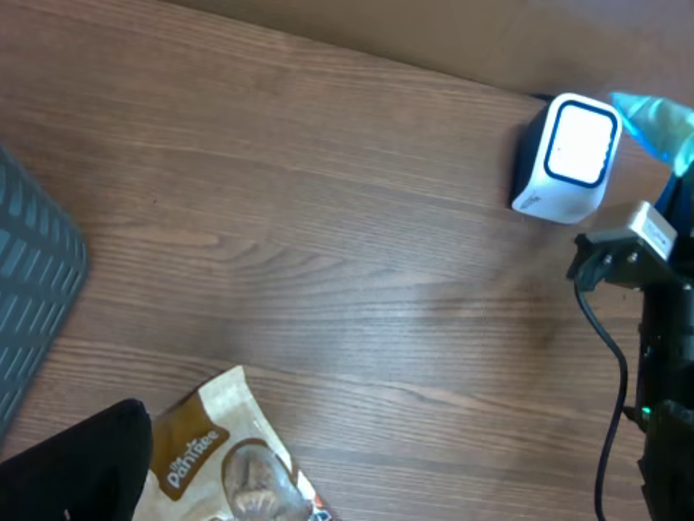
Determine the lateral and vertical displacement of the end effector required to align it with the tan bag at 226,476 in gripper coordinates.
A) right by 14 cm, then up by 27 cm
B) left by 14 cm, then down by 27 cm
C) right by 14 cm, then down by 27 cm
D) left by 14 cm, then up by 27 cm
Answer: B) left by 14 cm, then down by 27 cm
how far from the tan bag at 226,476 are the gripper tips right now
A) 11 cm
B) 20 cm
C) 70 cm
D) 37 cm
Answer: D) 37 cm
